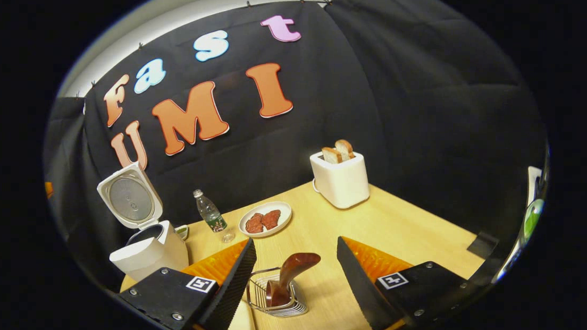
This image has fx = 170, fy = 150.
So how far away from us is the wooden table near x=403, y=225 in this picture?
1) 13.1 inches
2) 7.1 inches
1)
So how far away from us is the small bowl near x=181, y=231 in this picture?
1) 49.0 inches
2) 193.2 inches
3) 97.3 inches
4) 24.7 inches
4)
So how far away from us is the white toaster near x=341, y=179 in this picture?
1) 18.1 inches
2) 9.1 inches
1)
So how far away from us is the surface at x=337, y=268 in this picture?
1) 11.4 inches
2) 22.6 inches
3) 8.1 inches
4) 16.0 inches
1)
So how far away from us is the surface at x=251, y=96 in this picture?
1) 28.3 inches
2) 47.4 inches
1)
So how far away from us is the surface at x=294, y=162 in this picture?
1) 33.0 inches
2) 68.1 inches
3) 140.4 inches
1)
